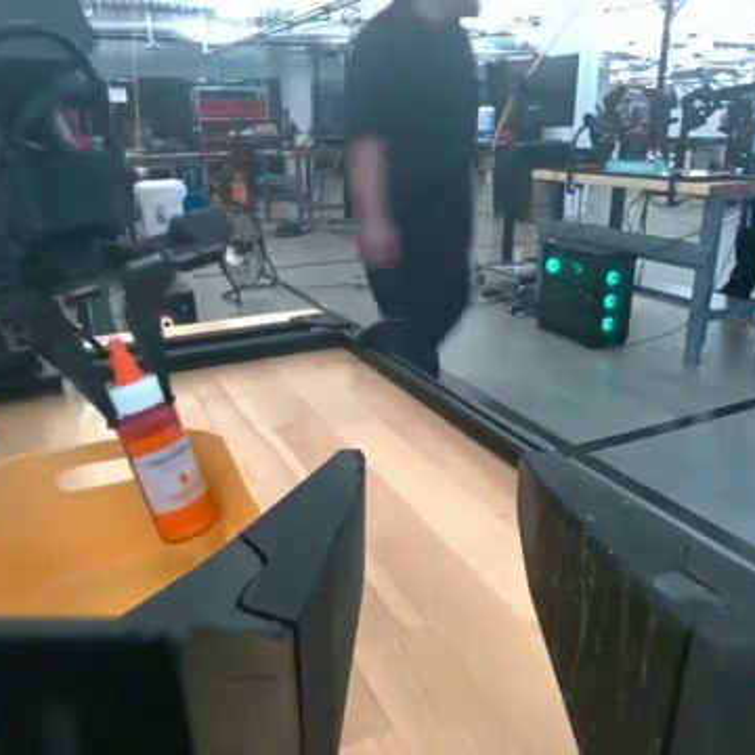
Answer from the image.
For alignment with the bottle at (160, 458), is a left correction of the hand required?
Options: No | Yes
Yes
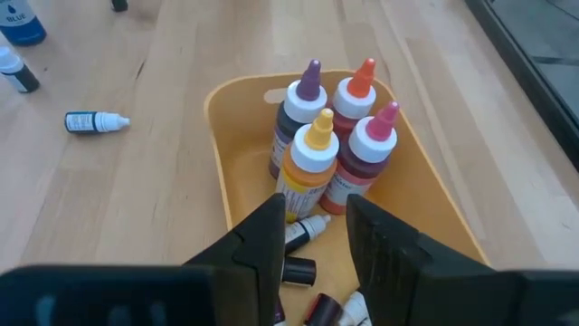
For alignment with the orange tray at (213, 100), is a left correction of the hand required?
Options: No | Yes
Yes
